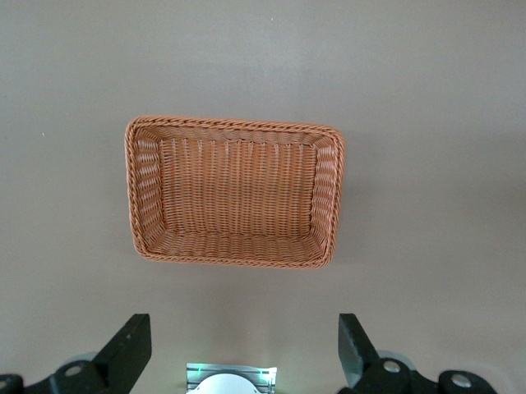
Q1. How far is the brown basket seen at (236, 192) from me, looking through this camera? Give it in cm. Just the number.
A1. 56.1

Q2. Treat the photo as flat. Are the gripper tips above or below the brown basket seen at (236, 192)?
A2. Below

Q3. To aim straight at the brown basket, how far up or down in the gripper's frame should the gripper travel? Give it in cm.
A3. 4.1 up

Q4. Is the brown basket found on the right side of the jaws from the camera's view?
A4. No

